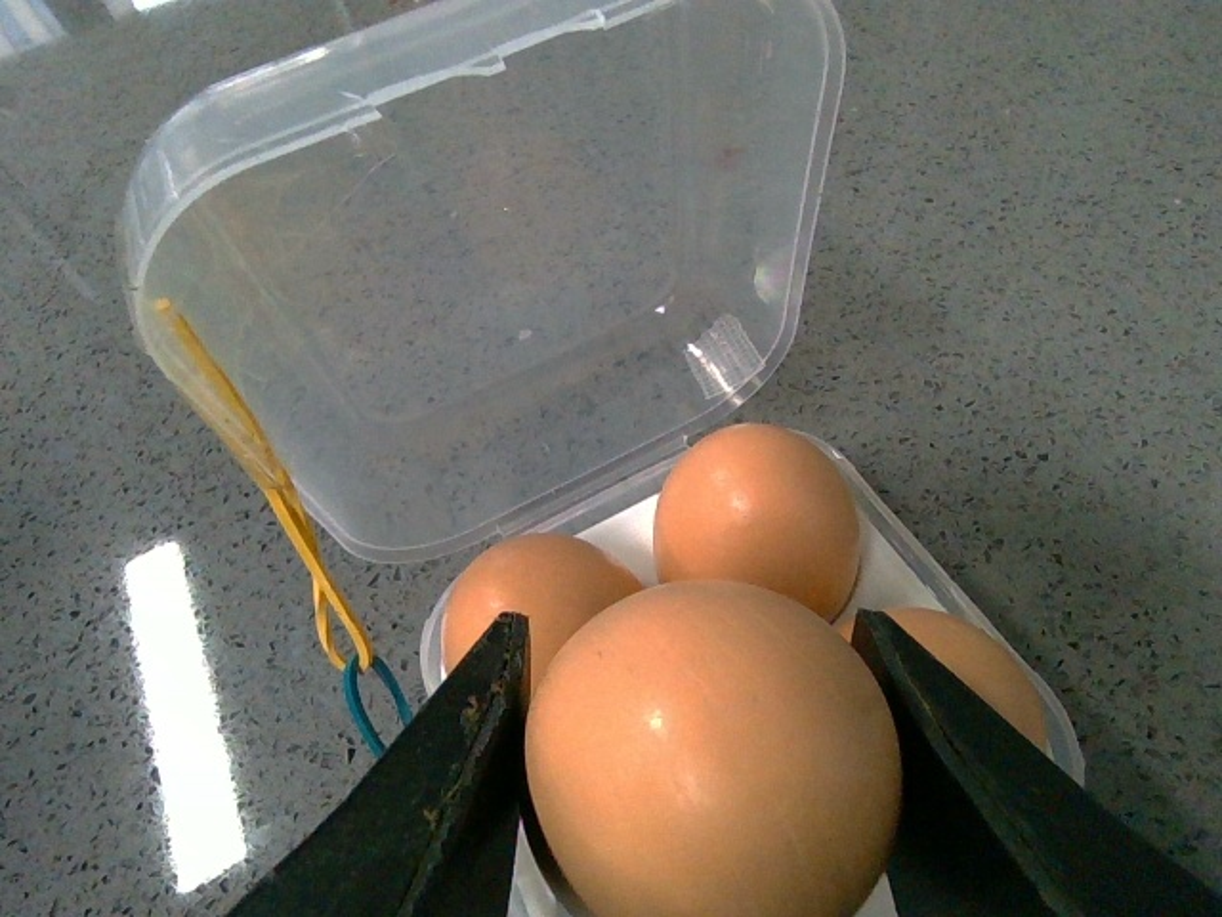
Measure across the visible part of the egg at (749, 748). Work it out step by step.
Real span ≈ 3.8 cm
Endpoints: (526, 748), (898, 748)
Apparent span = 898 − 526 = 372 px
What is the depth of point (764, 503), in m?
0.140
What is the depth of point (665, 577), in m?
0.155
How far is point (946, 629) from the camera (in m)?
0.123
